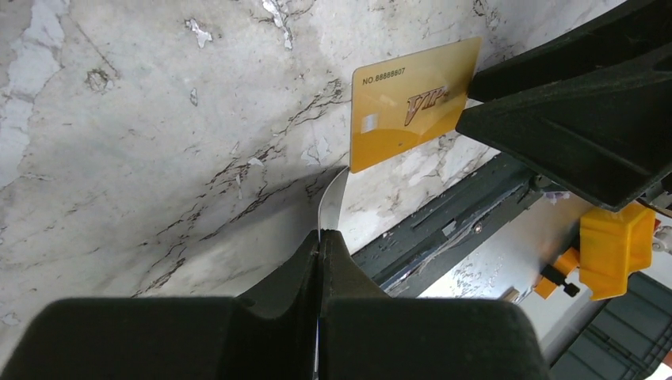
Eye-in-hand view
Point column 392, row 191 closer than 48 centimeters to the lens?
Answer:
yes
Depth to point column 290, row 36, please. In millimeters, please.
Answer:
roughly 117 millimeters
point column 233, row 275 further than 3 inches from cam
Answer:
yes
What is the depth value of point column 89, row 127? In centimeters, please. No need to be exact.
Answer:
roughly 10 centimeters
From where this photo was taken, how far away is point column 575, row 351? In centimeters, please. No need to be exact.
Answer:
roughly 199 centimeters
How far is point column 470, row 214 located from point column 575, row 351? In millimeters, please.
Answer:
roughly 2288 millimeters
